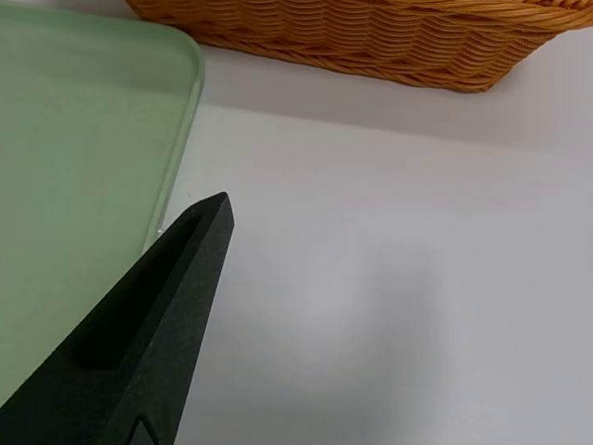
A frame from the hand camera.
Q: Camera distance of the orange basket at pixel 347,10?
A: 27.1 centimeters
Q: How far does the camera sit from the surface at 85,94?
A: 31.4 centimeters
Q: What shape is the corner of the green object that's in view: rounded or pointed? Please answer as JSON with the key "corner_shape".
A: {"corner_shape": "rounded"}
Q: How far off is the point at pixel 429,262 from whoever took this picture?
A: 26.0 centimeters
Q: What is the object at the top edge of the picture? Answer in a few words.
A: a brown woven basket
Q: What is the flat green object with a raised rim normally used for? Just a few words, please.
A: holding or carrying things
